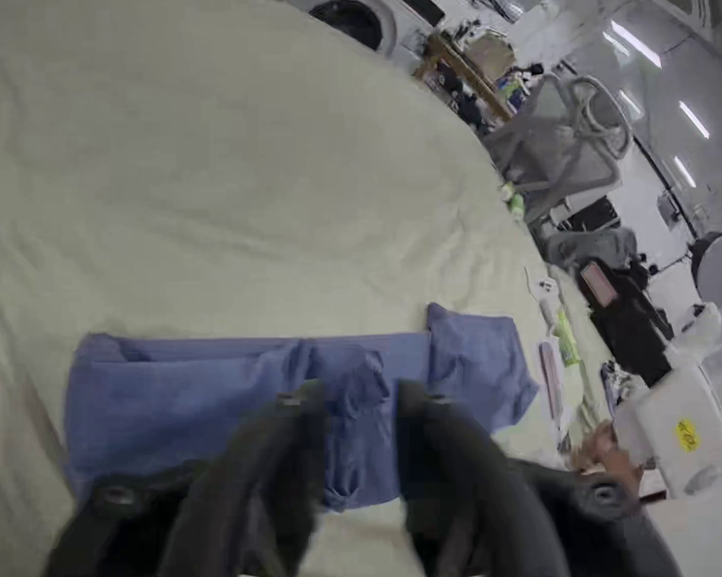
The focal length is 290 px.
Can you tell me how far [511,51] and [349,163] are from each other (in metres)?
1.39

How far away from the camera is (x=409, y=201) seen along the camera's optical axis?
40.2cm

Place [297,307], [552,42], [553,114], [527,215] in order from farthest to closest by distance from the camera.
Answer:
[552,42] → [527,215] → [553,114] → [297,307]

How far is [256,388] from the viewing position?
16.3 centimetres

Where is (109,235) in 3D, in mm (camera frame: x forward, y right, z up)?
(142, -163, 29)

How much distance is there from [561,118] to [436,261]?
3.322ft

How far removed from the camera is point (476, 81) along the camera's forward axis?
1.10m

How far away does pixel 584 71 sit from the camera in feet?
13.74

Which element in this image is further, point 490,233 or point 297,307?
point 490,233

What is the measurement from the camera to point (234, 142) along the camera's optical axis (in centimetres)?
23.5

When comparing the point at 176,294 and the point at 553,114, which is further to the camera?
the point at 553,114

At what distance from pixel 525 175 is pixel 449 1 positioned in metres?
7.29

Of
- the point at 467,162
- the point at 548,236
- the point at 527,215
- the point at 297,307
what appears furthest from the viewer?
the point at 548,236

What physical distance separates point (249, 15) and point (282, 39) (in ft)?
0.30

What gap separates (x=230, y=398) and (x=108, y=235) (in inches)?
5.11

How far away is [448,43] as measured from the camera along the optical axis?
3.163ft

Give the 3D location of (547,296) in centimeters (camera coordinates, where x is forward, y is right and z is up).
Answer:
(64.1, 46.4, -3.3)

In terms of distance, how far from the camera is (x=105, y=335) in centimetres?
12.4

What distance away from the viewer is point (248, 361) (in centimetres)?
16.9

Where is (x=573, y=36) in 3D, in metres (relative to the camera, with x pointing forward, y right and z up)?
(3.431, 4.578, 5.104)

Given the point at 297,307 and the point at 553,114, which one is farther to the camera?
the point at 553,114

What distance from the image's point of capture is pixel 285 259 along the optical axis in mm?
231

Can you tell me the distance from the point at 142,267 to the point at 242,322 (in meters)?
0.08
